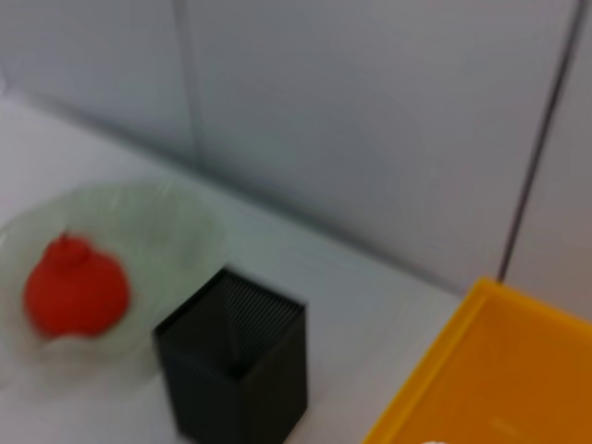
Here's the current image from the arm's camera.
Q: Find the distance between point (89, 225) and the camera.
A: 57.8cm.
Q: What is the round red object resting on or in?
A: The red object is in a pale, translucent greenish bowl or dish.
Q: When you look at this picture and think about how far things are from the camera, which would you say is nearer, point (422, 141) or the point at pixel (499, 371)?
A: The point at pixel (499, 371).
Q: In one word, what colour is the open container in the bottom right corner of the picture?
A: Orange
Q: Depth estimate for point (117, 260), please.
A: 54.1cm.
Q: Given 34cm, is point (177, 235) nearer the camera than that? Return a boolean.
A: False
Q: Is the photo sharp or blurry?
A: Blurry
